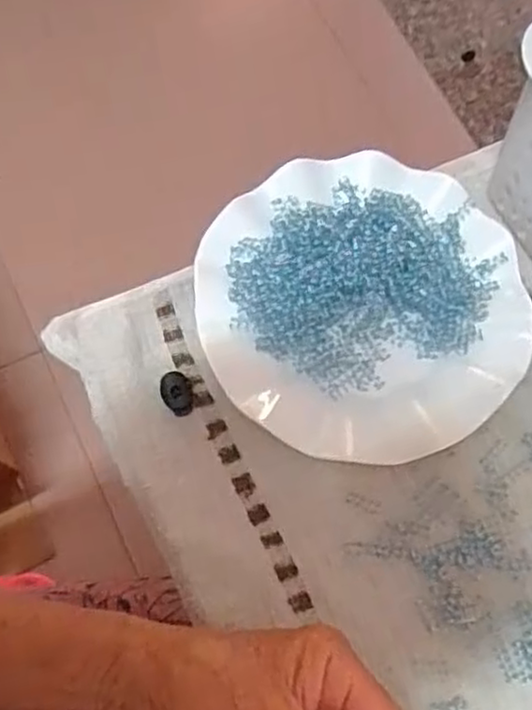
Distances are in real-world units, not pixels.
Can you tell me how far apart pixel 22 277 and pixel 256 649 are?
164.9 centimetres

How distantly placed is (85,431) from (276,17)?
979 mm

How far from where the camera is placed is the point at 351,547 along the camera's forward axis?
0.365 metres

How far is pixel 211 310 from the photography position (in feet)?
1.286

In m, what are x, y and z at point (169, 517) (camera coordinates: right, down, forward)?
(-0.051, 0.087, 0.371)

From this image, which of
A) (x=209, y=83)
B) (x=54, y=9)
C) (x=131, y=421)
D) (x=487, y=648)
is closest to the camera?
(x=487, y=648)

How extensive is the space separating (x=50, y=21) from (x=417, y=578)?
1.390m

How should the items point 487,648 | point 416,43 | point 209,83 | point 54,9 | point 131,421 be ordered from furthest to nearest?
1. point 209,83
2. point 54,9
3. point 416,43
4. point 131,421
5. point 487,648

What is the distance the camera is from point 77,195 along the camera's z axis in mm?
1710

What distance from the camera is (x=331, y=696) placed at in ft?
0.928

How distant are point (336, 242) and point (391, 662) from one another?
227mm

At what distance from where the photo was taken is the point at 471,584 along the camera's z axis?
1.172 ft

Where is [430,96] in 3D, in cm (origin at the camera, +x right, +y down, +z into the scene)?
(37.6, -59.0, 161.4)

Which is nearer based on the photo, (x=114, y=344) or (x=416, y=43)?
(x=114, y=344)

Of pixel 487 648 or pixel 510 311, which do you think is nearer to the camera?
pixel 487 648

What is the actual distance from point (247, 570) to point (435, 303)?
183 millimetres

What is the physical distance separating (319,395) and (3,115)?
4.536ft

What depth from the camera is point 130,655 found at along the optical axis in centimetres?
29.8

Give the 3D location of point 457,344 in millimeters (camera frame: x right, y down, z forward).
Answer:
(110, -6, 397)

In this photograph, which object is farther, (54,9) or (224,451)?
(54,9)

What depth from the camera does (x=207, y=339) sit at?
38.3cm

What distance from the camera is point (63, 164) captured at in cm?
167.6

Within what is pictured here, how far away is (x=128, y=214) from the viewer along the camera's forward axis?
184.8 cm
